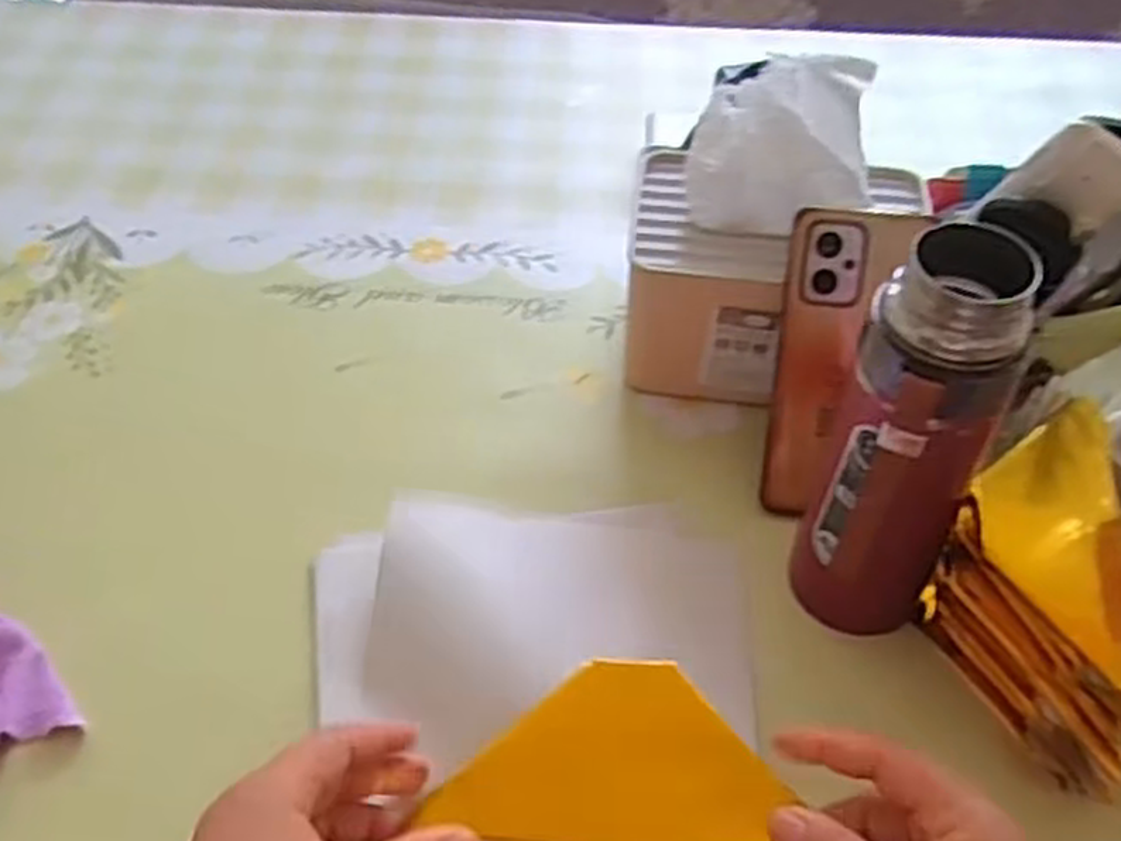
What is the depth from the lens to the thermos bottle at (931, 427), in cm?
46.4
